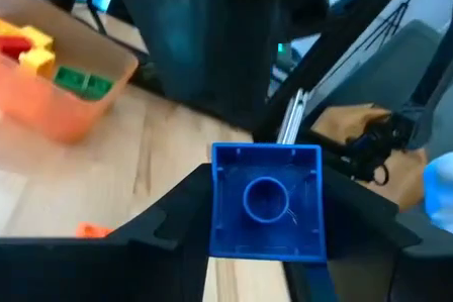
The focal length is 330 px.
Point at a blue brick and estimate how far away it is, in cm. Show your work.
Pixel: (266, 200)
Opposite edges: (268, 260), (270, 143)
Size in pixels = √((270 − 268)² + (260 − 143)²) = 117 px
True size ≈ 3.1 cm
Distance from the camera = focal length × true size / size in pixels = 330 × 3.1 / 117 = 8.7 cm
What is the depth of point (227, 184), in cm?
9.5
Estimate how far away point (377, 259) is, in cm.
6.4
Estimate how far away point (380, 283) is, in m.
0.063
